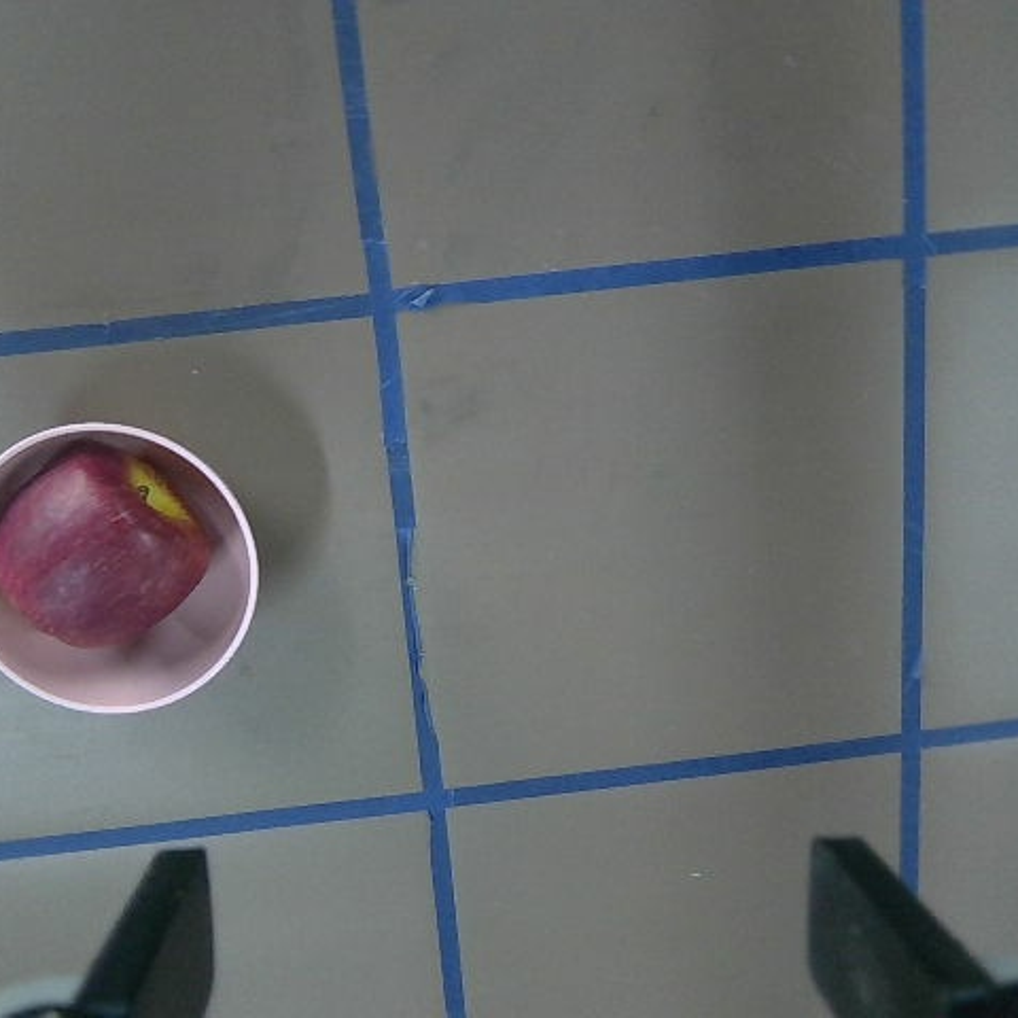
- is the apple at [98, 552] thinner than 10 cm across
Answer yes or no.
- yes
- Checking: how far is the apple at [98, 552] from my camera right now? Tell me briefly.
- That's 36.6 cm.
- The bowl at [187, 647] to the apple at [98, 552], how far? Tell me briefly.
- About 6.8 cm apart.
